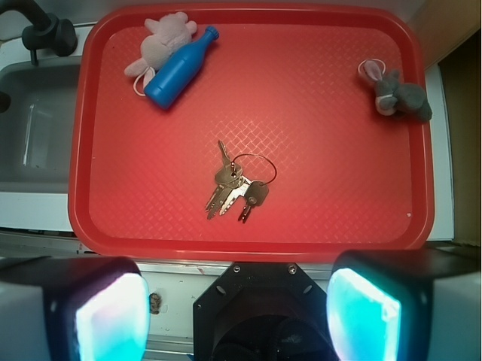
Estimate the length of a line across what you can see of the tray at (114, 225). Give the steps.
Actual span ≈ 42.8 cm
Edges: (74, 130), (428, 134)
Span in pixels = √((428 − 74)² + (134 − 130)²) = 354 px
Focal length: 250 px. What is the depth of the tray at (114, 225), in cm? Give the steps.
Distance from the camera = focal length × actual span ÷ span in pixels = 250 × 42.8 ÷ 354 = 30.2 cm
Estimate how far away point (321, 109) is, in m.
0.296
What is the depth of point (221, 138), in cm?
29.7
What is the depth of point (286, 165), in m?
0.293
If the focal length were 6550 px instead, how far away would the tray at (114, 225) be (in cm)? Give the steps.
Distance from the camera = focal length × actual span ÷ span in pixels = 6550 × 42.8 ÷ 354 = 791.9 cm
